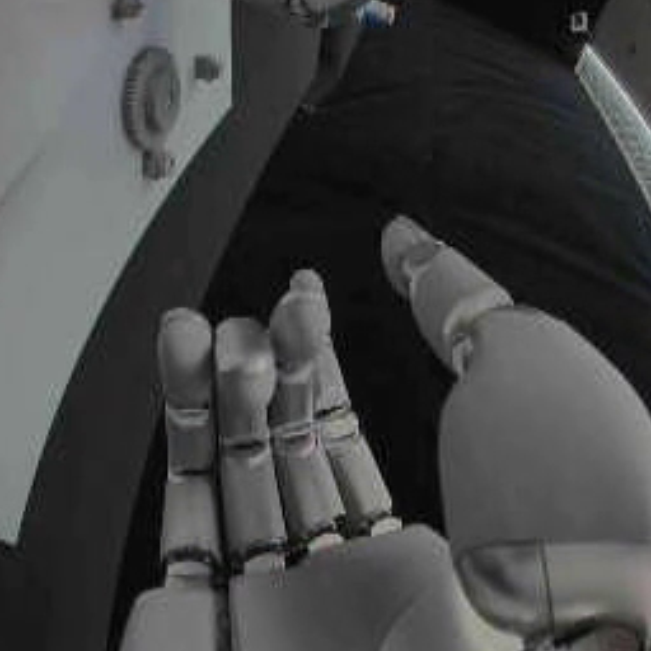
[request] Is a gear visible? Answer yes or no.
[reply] Yes
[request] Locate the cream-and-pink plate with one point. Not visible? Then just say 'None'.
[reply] None
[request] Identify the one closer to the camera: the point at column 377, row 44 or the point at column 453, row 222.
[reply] When the point at column 377, row 44 and the point at column 453, row 222 are compared by distance to the camera, the closer is the point at column 453, row 222.
